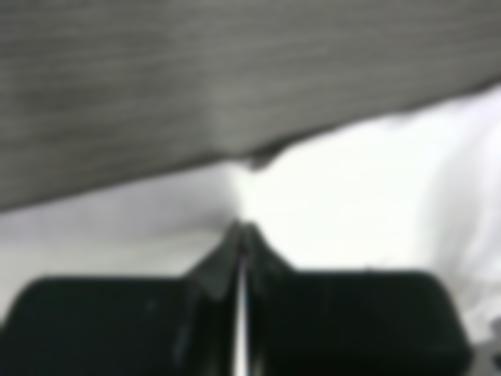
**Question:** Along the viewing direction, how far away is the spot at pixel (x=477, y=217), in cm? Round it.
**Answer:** Its depth is about 25 cm.

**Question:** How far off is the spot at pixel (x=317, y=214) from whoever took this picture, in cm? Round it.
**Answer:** Looks like 18 cm.

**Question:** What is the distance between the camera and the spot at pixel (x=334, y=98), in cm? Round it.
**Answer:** The spot at pixel (x=334, y=98) sits about 17 cm away.

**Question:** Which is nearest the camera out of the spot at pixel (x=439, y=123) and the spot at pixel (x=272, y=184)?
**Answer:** Should be the spot at pixel (x=272, y=184).

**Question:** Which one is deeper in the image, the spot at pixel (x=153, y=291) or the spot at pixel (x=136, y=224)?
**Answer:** The spot at pixel (x=136, y=224), it's more distant.

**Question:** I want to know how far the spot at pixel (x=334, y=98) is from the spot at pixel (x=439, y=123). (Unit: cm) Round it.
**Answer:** Roughly 8 cm in a straight line.

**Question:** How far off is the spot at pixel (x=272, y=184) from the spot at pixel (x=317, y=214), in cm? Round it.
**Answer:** Roughly 4 cm.

